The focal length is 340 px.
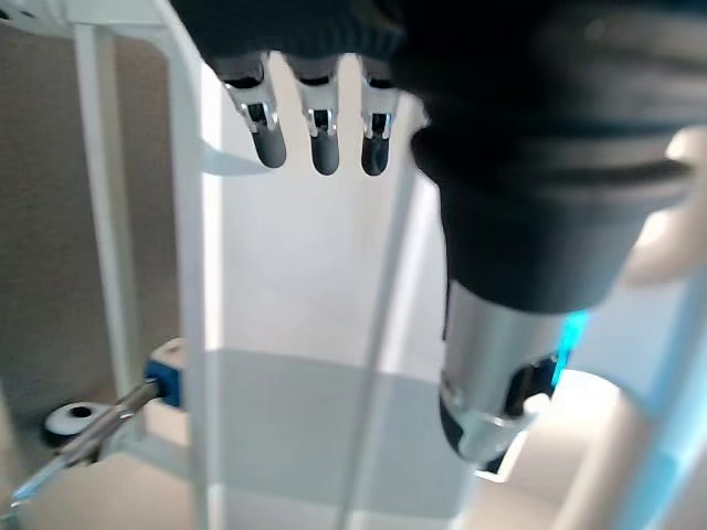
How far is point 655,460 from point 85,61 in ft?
1.746

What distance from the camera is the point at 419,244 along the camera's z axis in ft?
0.574

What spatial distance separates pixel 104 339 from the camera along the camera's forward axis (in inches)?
20.84

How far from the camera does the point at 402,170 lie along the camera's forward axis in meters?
0.168

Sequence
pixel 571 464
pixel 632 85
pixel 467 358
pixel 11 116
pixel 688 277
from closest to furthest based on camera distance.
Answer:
pixel 632 85, pixel 467 358, pixel 688 277, pixel 571 464, pixel 11 116

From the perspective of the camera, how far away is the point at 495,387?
7.3 centimetres

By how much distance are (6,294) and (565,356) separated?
0.575 metres

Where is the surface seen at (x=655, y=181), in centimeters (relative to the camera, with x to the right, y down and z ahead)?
(4.2, -1.5, 4.9)

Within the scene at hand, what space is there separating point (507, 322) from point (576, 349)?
14.6 cm

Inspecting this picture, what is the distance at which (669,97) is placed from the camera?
43 millimetres

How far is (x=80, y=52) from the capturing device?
327mm

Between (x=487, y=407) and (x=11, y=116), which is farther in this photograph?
(x=11, y=116)

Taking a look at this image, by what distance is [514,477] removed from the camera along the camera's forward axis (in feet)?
0.713

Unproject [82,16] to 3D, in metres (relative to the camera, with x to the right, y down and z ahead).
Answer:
(-0.252, -0.242, 0.306)

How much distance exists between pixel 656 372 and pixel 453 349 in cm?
15.1

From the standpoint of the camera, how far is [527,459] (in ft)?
0.696

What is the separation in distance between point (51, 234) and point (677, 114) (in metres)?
0.587

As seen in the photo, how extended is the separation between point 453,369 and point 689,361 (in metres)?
0.147

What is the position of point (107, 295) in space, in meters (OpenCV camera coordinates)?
(-0.307, 0.014, 0.419)

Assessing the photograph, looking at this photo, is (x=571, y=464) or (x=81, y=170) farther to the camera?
(x=81, y=170)

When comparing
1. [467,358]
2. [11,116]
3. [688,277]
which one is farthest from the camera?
[11,116]

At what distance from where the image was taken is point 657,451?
0.167 metres

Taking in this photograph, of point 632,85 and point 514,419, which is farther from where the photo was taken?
point 514,419
